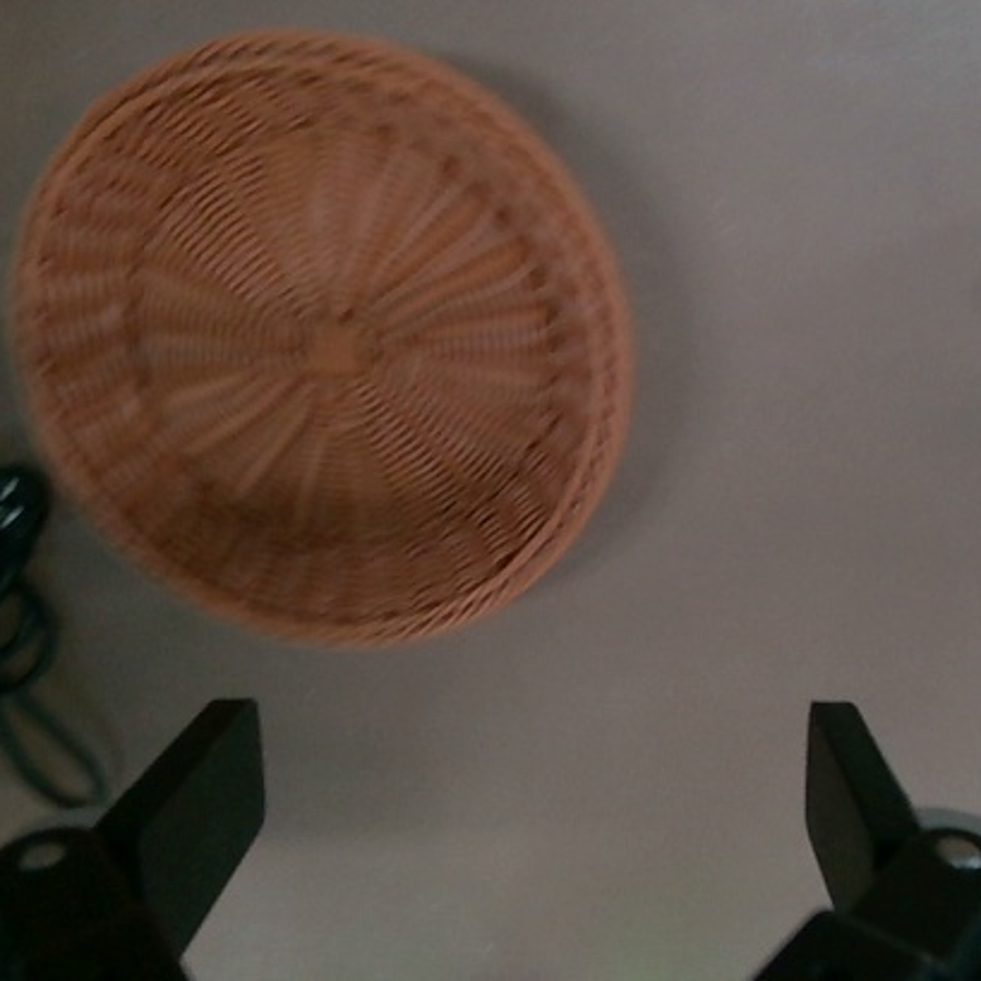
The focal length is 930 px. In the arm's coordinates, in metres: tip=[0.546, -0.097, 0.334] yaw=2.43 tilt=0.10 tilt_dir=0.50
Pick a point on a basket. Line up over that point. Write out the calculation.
Basket: pixel (325, 334)
Going straight down, the gripper lands at: (603, 369)
Gap right in the image: about -0.145 m
Gap up in the image: about 0.011 m
Image right, in the arm's axes = (cos(yaw), sin(yaw)) = (cos(2.43), sin(2.43)) = (-0.757, 0.653)
Image up, in the arm's axes = (-sin(yaw), cos(yaw)) = (-0.653, -0.757)
Move = gap right * image right + gap up * image up = -0.145 * (-0.757, 0.653) + 0.011 * (-0.653, -0.757) = (0.103, -0.103) m
Target = tip + move = (0.546, -0.097) + (0.103, -0.103) = (0.649, -0.200) m
Distance to move = sqrt(0.103^2 + (-0.103)^2) = 0.146 m
Lined up before moving (within 0.02 m)? 0.146 >= 0.02, so no
